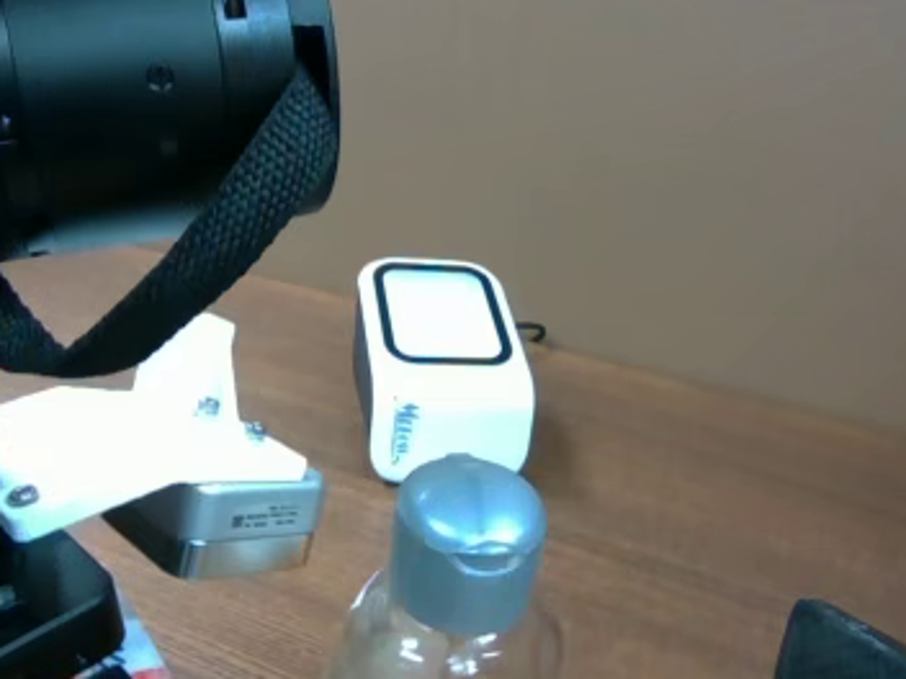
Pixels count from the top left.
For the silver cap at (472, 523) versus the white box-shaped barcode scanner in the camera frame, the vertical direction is down.
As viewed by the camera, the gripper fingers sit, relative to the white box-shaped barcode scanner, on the left.
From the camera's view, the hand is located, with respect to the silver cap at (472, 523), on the left.
